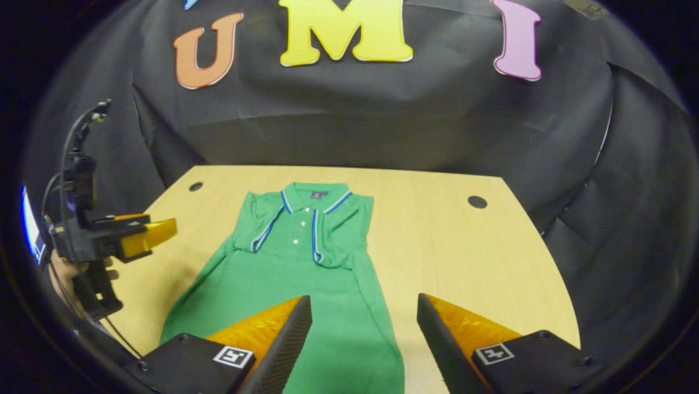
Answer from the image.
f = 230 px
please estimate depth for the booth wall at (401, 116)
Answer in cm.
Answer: 57.8
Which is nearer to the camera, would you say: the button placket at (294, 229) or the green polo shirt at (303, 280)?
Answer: green polo shirt
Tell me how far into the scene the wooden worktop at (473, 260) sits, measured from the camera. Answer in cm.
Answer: 38.3
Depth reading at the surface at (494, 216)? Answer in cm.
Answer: 48.6
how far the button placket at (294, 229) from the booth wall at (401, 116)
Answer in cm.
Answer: 42.8
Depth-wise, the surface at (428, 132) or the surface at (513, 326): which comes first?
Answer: surface at (513, 326)
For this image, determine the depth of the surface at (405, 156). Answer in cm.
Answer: 66.1
